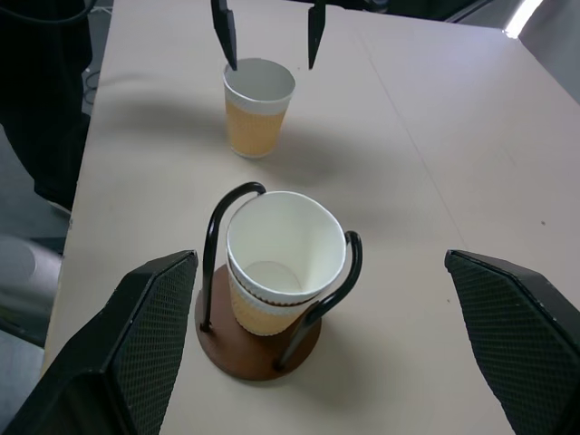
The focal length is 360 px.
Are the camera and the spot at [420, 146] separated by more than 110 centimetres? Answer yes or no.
no
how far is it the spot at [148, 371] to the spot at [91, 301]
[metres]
0.252 metres
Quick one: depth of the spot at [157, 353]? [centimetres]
7.3 centimetres
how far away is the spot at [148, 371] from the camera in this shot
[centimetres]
6.9 centimetres
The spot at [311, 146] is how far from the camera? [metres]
0.436 metres
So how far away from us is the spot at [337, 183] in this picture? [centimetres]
40.8 centimetres
